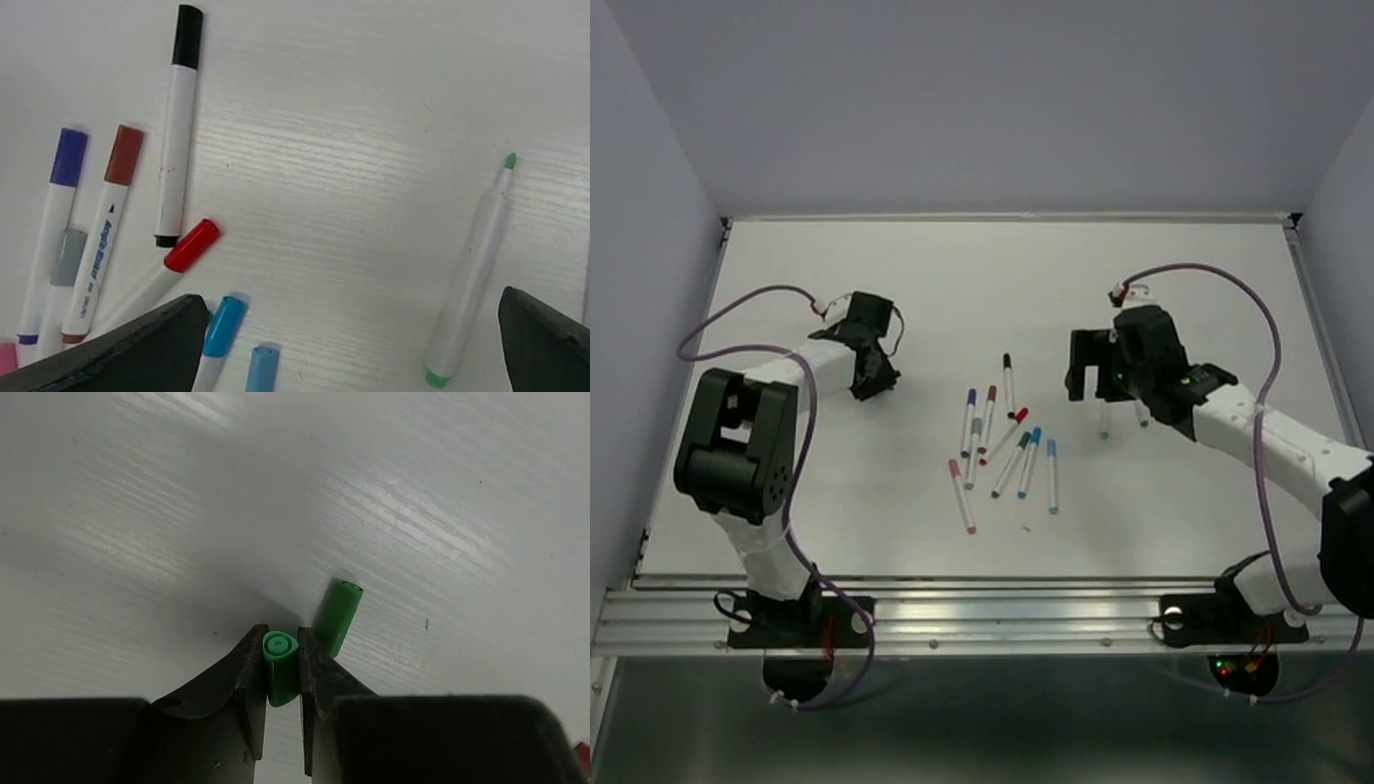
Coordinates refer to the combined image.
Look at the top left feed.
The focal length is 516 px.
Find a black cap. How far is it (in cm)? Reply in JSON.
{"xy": [188, 37], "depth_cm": 25.5}
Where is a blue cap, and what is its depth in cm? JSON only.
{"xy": [224, 325], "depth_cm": 25.8}
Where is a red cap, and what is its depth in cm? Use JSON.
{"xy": [192, 244], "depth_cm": 25.8}
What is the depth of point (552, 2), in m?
0.229
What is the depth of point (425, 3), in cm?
23.9
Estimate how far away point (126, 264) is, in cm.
27.3
